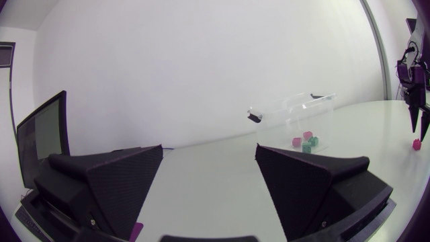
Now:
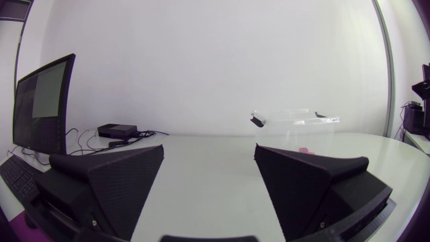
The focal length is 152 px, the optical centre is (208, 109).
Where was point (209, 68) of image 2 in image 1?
[198, 75]
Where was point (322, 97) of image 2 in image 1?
[315, 77]
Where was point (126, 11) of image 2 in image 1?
[106, 37]
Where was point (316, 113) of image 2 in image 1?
[312, 94]
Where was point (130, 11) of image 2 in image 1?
[110, 36]
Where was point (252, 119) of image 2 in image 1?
[249, 117]
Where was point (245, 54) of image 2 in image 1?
[230, 53]
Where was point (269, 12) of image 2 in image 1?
[244, 6]
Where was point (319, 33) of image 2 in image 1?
[297, 15]
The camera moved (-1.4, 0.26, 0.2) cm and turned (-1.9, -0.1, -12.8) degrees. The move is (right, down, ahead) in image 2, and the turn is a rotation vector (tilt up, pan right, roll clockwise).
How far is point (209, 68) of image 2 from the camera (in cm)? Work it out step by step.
Match in image 1: (198, 75)
Lens distortion: small
With the camera's turn undone = (198, 75) rotated by (1.9, 0.1, 12.8) degrees = (207, 68)
Parallax in x = 207 − 209 = -2 px, too small to triangulate
Depth by eye ≈ 77.7 cm
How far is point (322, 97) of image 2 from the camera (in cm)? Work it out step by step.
Match in image 1: (315, 77)
Lens distortion: too large to triangulate
Depth by eye ≈ 71.6 cm
